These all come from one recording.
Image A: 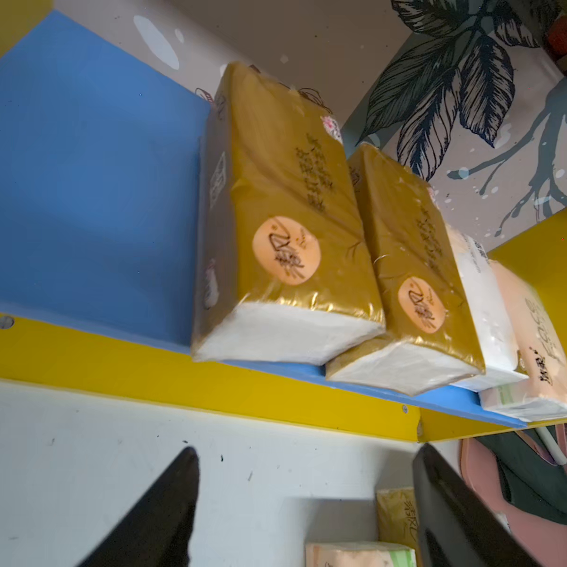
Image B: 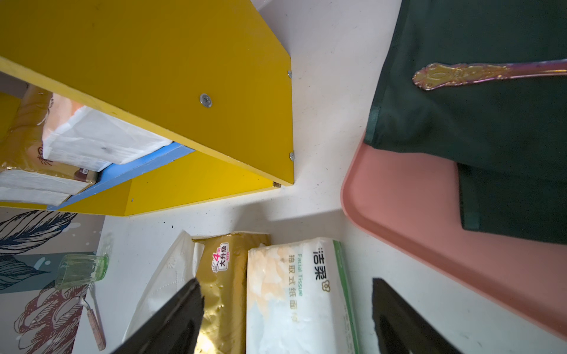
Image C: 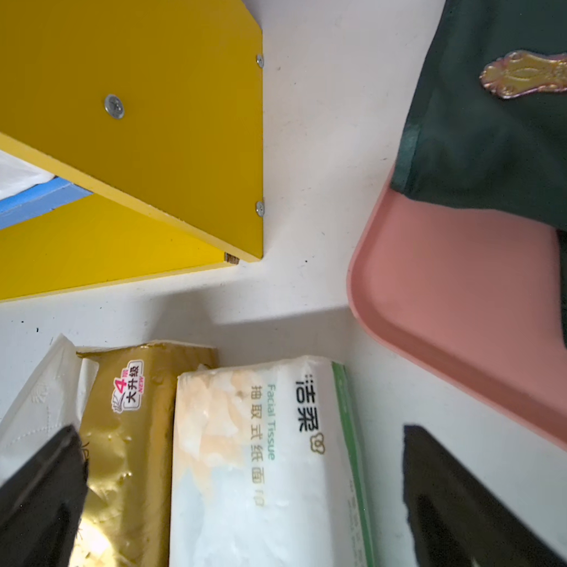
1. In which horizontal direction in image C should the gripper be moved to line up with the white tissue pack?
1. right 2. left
1
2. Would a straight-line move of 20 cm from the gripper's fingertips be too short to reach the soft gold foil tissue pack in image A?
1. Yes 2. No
2
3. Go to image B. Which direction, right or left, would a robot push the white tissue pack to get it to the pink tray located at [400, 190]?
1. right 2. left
1
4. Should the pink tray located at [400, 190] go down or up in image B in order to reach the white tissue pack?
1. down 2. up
1
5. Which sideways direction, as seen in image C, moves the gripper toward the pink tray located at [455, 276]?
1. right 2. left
1
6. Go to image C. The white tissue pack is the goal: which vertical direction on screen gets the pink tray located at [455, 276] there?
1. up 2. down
2
